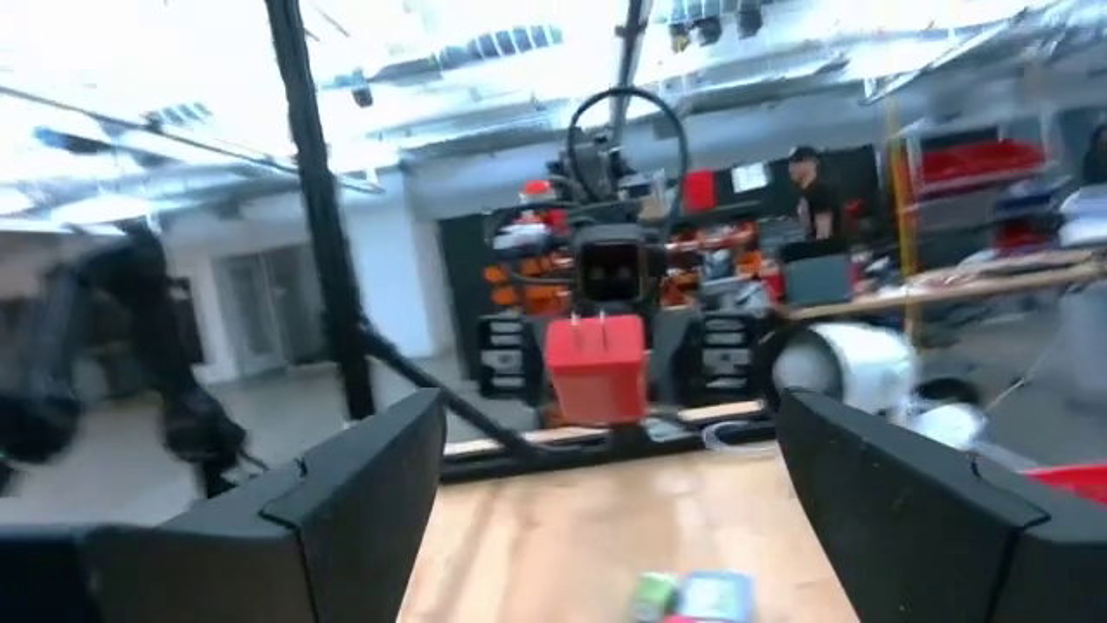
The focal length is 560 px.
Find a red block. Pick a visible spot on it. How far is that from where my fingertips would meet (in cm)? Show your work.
Where the fingertips would meet: pixel (611, 407), depth ≈ 10.9 cm
Red block: pixel (594, 345), depth ≈ 25.4 cm
Forward = object depth - fingertip depth = 25.4 - 10.9 = 14.5 cm
Right of the fingertips ≈ 0.6 cm
Down from the fingertips ≈ -0.3 cm
Distance = √(forward² + right² + down²) = √(14.5² + 0.6² + (-0.3)²) = 14.5 cm
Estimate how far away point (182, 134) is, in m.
4.277
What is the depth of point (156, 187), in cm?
473.6
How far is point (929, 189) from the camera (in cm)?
355.0
